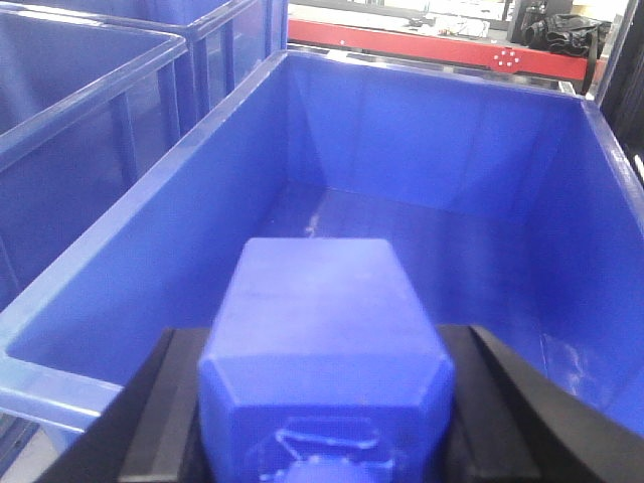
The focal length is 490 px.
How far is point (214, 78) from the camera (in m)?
0.707
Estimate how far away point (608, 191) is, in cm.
40.0
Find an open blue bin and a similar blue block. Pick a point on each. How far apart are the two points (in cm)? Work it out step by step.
Open blue bin: at (434, 132), depth ≈ 56.9 cm
Similar blue block: at (322, 313), depth ≈ 8.8 cm
Offset across the image ≈ 17.5 cm
Depth offset = 56.9 - 8.8 = 48.1 cm
Distance = √(offset across the image² + depth offset²) = √(17.5² + 48.1²) = 51.2 cm
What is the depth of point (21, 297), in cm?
25.1
